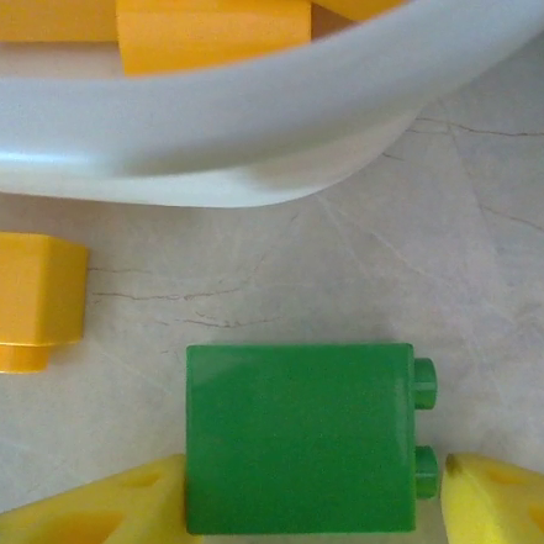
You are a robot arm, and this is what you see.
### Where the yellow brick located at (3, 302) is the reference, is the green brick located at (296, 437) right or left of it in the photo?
right

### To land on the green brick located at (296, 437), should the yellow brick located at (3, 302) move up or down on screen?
down

